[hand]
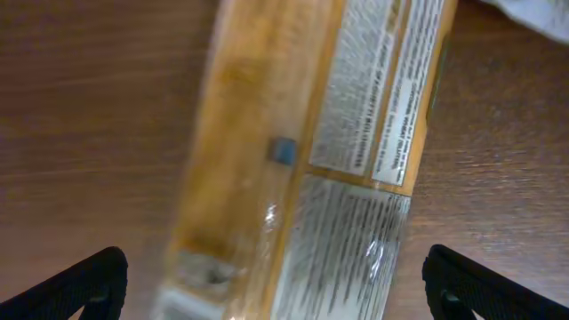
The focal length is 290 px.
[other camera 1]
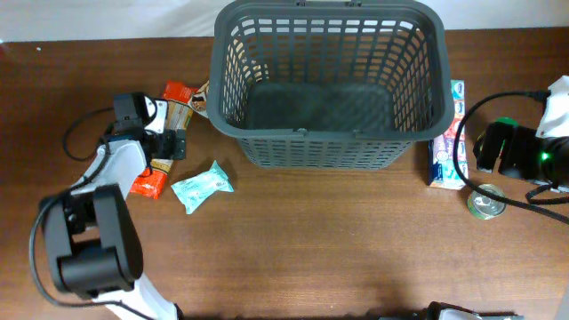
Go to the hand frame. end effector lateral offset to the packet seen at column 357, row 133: 0.025 meters to the right.
